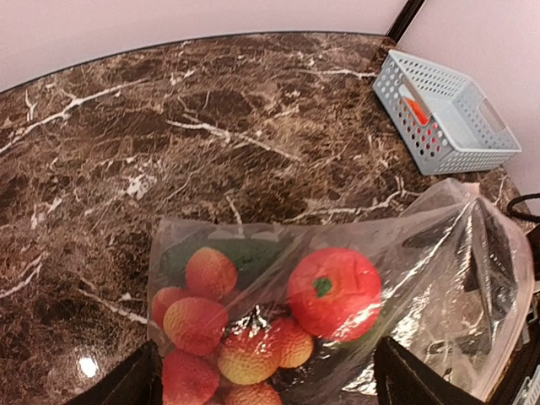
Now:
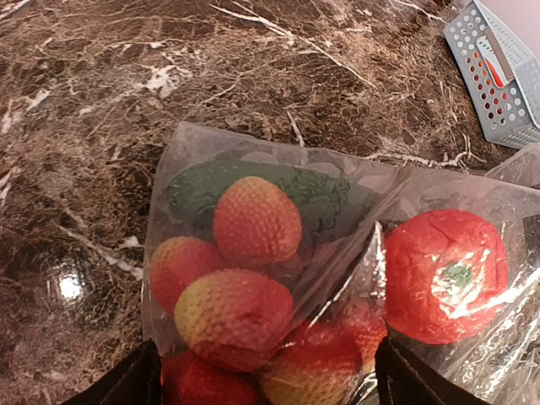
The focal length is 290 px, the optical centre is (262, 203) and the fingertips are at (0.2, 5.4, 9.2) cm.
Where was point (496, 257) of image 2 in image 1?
[356, 271]
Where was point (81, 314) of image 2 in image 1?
[95, 346]
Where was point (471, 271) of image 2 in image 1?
[333, 281]
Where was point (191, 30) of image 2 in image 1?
[153, 145]
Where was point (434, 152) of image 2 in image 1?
[362, 200]
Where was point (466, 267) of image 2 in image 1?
[329, 279]
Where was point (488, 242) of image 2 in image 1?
[348, 262]
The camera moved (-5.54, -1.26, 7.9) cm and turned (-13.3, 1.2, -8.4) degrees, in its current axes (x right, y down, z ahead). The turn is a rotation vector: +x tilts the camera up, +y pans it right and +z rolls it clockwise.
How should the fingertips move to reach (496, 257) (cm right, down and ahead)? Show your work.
Same point in image 1: (356, 271)
Lens distortion: too large to triangulate
Depth ≈ 9.8 cm
Right of the camera ≈ 10.4 cm
Down from the camera ≈ 2.4 cm
From the fingertips = (right, down, depth) − fingertips = (10.4, 2.4, 9.8) − (0.2, 5.4, 9.2) = (10.2, -3.0, 0.6) cm
Would the fingertips close on that exact spot? no
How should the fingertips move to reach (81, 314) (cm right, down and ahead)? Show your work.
Same point in image 1: (95, 346)
Lens distortion: too large to triangulate
Depth ≈ 13.6 cm
Right of the camera ≈ -10.5 cm
Down from the camera ≈ 6.4 cm
From the fingertips = (right, down, depth) − fingertips = (-10.5, 6.4, 13.6) − (0.2, 5.4, 9.2) = (-10.7, 1.0, 4.4) cm
Would the fingertips close on that exact spot? no
